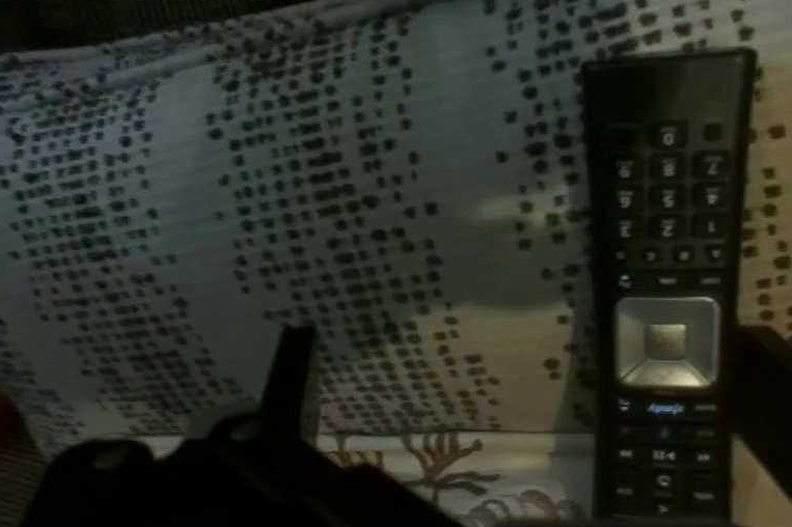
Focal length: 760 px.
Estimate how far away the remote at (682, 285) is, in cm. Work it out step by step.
Real size ~ 4.7 cm
Edge pixels: (591, 285), (738, 285)
Apparent size = 738 - 591 = 147 px
Depth = focal length * real size / apparent size = 760 * 4.7 / 147 = 24.3 cm
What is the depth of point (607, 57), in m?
0.251
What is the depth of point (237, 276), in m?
0.319
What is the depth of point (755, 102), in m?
0.244
